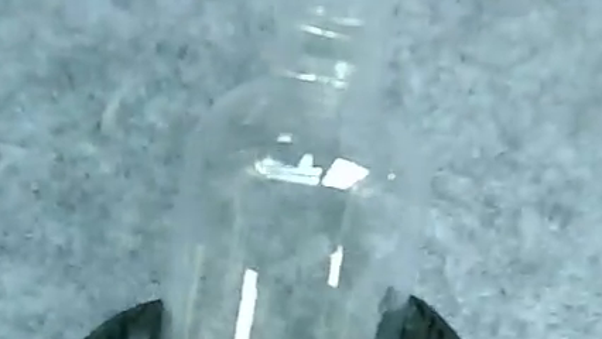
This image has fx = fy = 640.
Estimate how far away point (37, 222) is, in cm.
12.6
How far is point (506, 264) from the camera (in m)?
0.132
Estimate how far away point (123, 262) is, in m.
0.129
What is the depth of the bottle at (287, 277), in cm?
13.0
